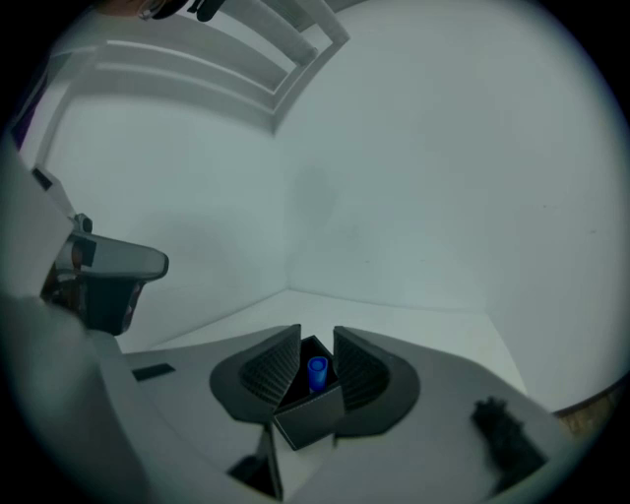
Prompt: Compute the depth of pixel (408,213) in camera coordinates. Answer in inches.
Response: 15.2 inches, roughly.

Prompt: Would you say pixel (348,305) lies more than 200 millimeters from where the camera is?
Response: Yes

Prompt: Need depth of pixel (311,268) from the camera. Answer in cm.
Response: Around 63.5 centimeters.

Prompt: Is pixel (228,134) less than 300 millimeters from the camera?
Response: No

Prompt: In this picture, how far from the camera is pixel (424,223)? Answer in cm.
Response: Pixel (424,223) sits about 36.3 centimeters away.

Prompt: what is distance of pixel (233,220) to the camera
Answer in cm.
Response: It's about 53.7 centimeters away.

